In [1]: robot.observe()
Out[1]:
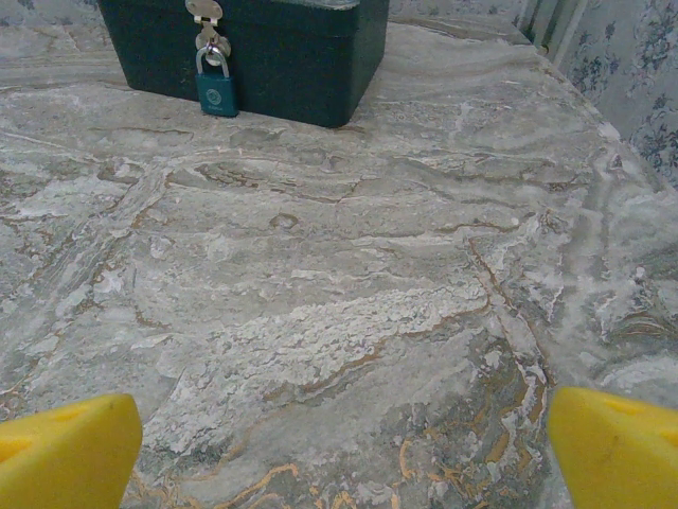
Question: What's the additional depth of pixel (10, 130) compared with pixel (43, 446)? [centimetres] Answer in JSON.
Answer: {"value_cm": 19.4}

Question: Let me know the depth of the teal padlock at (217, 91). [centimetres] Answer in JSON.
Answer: {"value_cm": 26.5}

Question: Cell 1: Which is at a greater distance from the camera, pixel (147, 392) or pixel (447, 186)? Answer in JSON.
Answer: {"value": "pixel (447, 186)"}

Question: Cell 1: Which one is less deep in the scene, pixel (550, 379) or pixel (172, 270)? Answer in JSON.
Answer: {"value": "pixel (550, 379)"}

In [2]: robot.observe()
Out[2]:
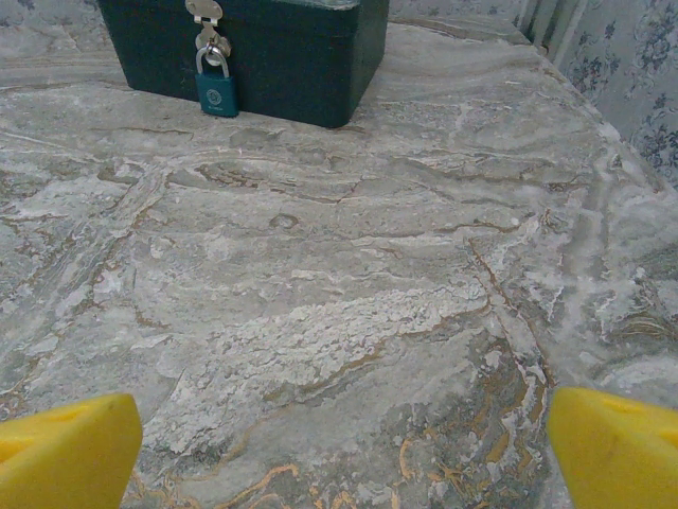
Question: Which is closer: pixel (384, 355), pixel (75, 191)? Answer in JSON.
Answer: {"value": "pixel (384, 355)"}

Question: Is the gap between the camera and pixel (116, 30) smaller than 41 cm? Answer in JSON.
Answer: {"value": true}

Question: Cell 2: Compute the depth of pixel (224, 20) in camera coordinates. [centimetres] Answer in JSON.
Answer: {"value_cm": 23.9}

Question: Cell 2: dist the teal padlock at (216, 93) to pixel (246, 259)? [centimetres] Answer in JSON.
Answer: {"value_cm": 12.9}

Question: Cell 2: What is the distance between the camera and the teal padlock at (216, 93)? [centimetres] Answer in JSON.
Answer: {"value_cm": 26.6}

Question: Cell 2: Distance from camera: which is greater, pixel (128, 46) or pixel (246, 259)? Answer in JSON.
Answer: {"value": "pixel (128, 46)"}

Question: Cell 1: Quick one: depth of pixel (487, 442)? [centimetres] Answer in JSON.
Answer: {"value_cm": 15.0}

